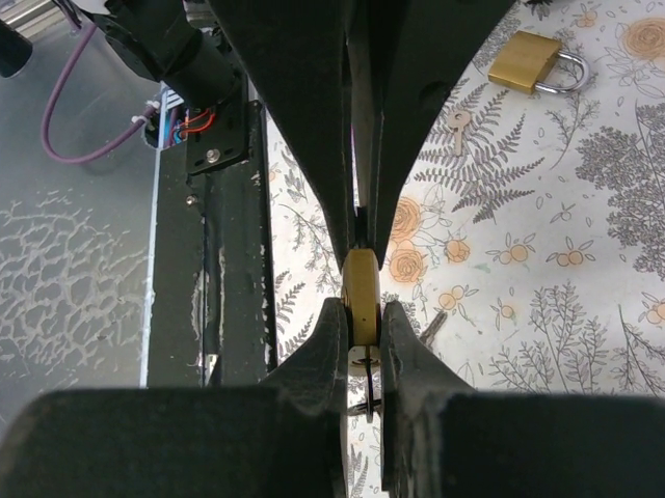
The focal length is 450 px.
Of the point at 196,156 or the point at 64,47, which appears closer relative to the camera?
the point at 196,156

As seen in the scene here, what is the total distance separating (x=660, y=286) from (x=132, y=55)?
44.8 centimetres

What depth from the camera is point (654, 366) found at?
9.78 inches

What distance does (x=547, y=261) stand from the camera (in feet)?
0.97

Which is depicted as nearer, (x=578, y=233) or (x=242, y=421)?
(x=242, y=421)

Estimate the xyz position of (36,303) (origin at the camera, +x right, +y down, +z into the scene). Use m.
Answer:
(-0.312, 0.058, 0.500)

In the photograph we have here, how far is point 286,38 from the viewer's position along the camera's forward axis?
7.9 cm

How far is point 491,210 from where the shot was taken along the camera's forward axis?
12.85 inches

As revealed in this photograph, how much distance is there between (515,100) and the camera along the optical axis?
351 millimetres

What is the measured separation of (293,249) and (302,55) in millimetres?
309

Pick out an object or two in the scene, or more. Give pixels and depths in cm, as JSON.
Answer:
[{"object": "small brass padlock", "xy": [361, 291], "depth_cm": 13.1}]

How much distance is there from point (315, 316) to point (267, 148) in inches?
7.22

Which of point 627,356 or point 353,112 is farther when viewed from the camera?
point 627,356

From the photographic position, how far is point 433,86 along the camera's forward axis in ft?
0.32

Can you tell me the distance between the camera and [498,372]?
0.28 meters

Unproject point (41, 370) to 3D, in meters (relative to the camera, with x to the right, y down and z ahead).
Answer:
(-0.284, 0.120, 0.460)

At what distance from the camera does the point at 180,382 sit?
1.260 feet

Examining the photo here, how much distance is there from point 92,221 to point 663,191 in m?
0.53
